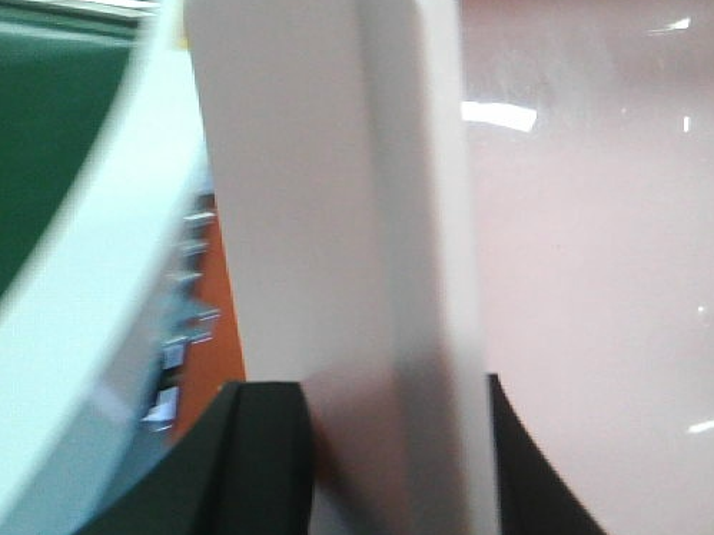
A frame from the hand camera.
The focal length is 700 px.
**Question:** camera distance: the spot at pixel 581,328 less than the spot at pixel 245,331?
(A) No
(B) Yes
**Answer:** A

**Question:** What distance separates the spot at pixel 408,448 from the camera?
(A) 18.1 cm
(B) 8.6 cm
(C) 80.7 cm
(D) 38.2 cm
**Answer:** B

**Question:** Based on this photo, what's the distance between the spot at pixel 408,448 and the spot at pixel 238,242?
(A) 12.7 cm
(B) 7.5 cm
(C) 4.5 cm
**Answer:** B

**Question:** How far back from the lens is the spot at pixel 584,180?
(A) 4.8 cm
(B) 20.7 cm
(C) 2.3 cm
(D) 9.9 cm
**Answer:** B

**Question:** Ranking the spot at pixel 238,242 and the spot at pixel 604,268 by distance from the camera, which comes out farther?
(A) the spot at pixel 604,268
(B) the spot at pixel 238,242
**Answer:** A

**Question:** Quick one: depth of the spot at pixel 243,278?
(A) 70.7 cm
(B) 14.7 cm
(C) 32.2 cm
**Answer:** B

